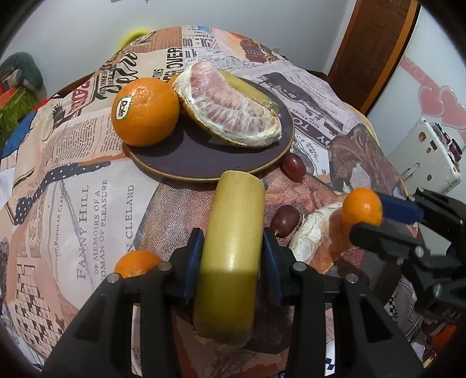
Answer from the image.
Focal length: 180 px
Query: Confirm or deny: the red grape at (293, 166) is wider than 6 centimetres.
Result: no
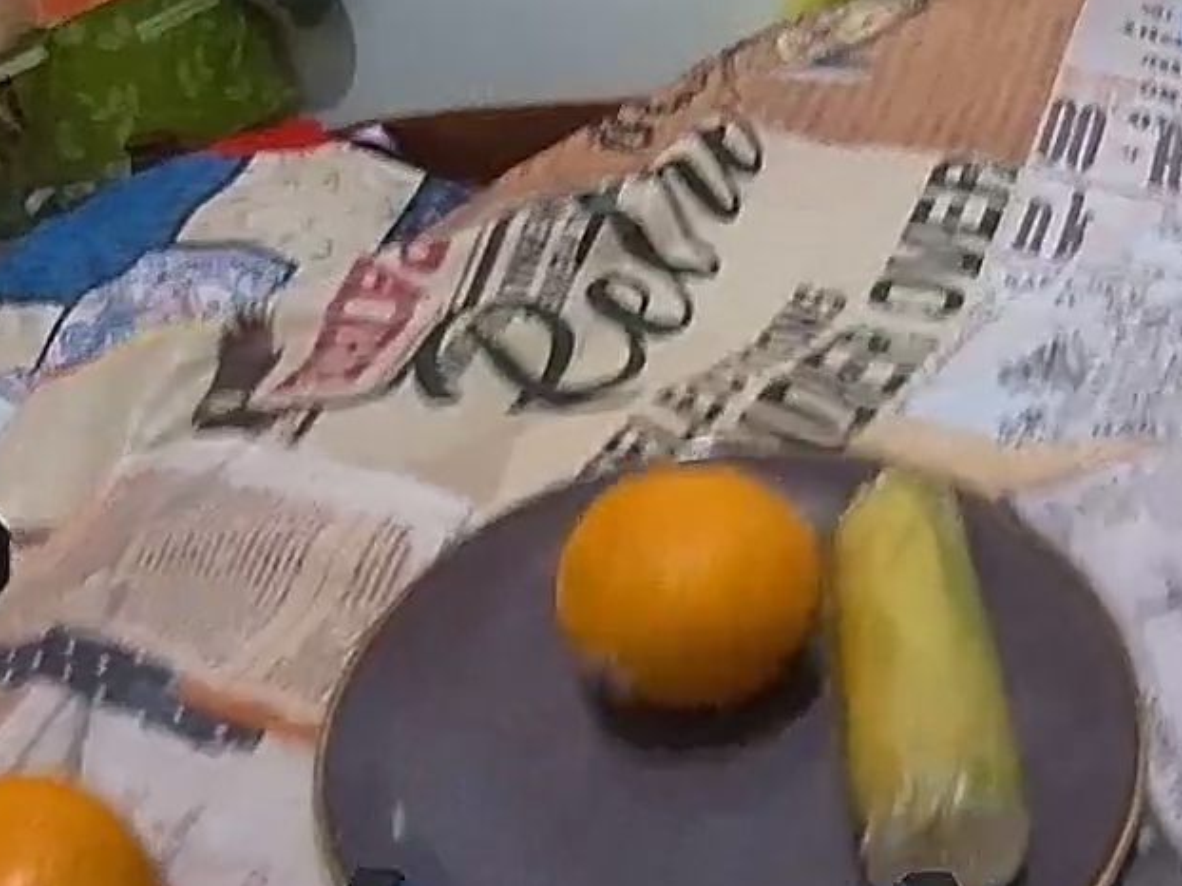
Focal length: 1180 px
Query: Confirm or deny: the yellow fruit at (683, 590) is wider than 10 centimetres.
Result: no
